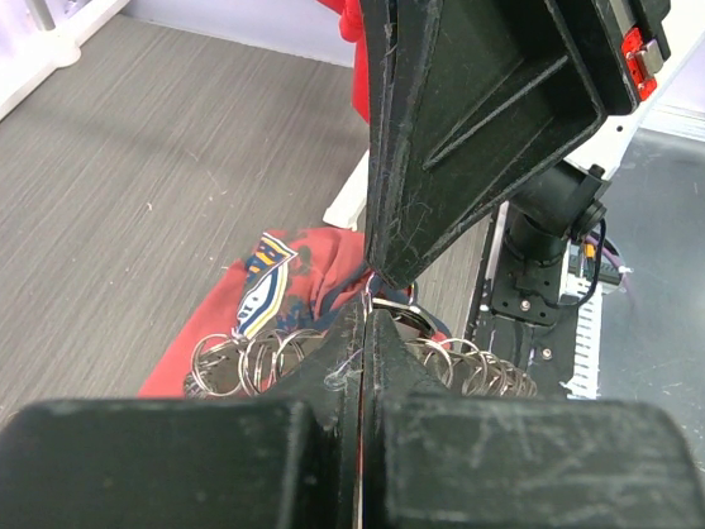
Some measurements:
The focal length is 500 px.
the spot at pixel (x=162, y=55) to the spot at pixel (x=660, y=463) depth separation: 722 mm
nearer of the spot at pixel (x=346, y=162) and the spot at pixel (x=371, y=66): the spot at pixel (x=371, y=66)
depth of the spot at pixel (x=318, y=255): 513 mm
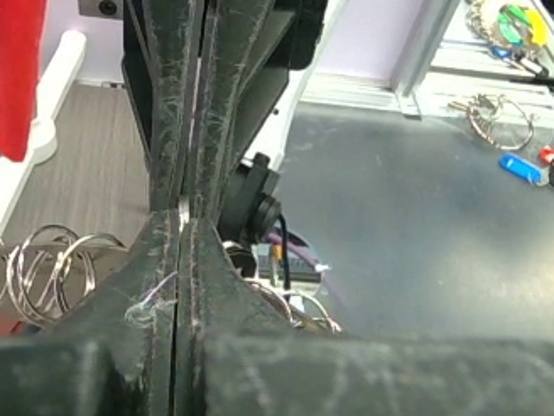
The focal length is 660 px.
the spot at pixel (x=463, y=9) to the spot at pixel (x=423, y=12) depth separation: 256 mm
nearer of the spot at pixel (x=271, y=32) and the spot at pixel (x=391, y=264): the spot at pixel (x=271, y=32)
depth of the spot at pixel (x=228, y=286): 102 mm
